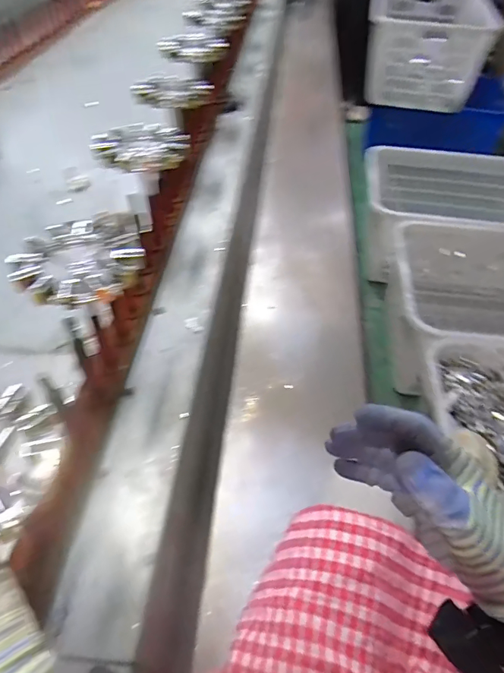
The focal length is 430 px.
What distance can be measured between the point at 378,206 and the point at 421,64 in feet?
2.169

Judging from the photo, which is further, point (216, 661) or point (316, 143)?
point (316, 143)

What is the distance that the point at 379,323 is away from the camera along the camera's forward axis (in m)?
1.767

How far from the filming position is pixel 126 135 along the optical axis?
633 mm

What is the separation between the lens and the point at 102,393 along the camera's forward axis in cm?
54.0

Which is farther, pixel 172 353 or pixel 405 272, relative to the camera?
pixel 405 272

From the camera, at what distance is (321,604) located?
1.472ft

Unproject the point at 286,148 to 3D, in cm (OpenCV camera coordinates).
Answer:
(10.6, -57.6, 132.9)

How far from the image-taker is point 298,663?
0.417m

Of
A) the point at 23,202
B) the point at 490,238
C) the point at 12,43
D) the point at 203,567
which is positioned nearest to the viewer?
the point at 203,567

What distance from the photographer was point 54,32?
139.1 centimetres

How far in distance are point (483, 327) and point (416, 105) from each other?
3.264 ft

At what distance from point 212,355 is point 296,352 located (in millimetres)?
186

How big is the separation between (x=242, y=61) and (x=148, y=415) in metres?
1.183

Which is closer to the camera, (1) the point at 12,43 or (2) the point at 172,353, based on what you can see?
(2) the point at 172,353

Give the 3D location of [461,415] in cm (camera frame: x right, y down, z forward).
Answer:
(51.5, 19.5, 106.4)

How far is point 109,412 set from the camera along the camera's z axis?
1.762ft

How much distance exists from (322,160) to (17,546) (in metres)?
1.175

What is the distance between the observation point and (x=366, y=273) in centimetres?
196.3

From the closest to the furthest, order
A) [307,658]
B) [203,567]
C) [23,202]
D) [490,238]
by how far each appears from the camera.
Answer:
[307,658] → [203,567] → [23,202] → [490,238]

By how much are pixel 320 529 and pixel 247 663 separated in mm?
151

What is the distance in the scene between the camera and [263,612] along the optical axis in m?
0.470

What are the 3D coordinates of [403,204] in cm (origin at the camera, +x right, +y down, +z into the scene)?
(63.0, -54.8, 180.4)
